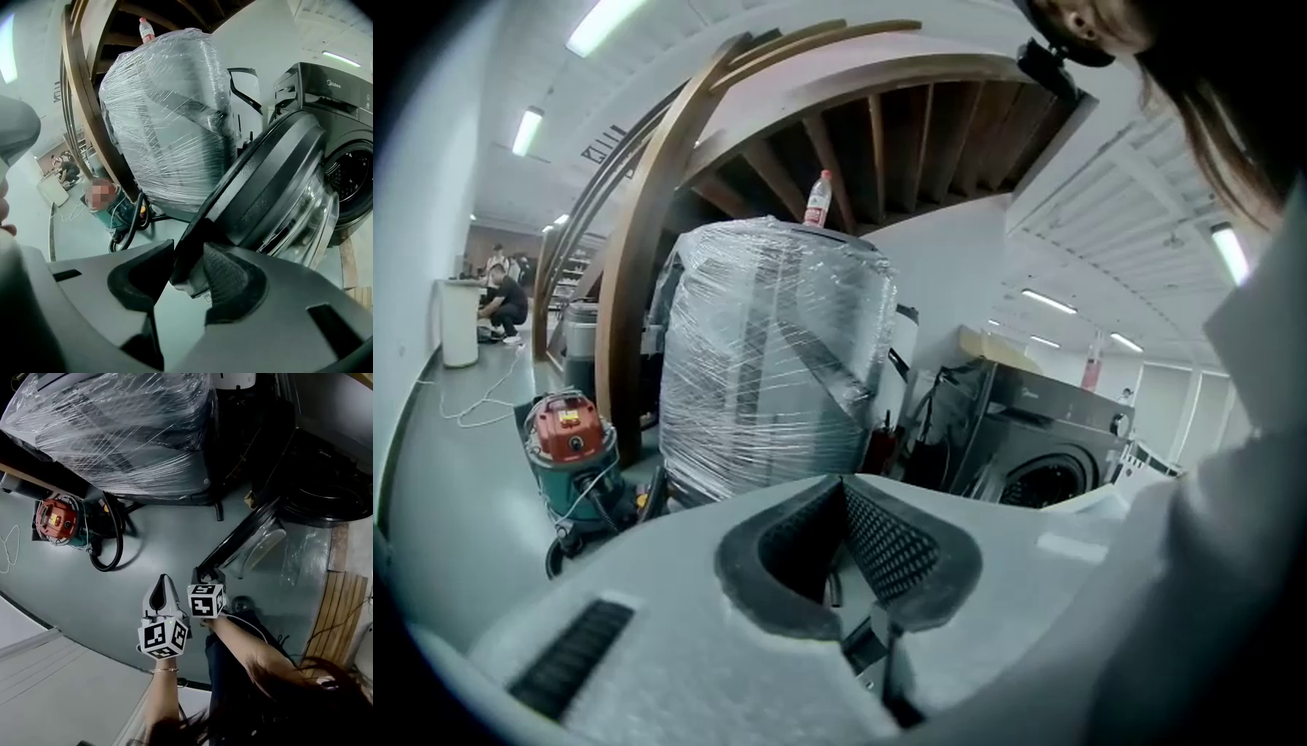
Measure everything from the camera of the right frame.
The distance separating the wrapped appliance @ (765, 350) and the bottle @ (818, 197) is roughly 19 inches.
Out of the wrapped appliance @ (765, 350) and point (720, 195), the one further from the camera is point (720, 195).
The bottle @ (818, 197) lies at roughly 22 inches from the camera.
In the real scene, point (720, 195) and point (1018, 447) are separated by 61 inches, point to point.
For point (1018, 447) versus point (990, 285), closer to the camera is point (1018, 447).
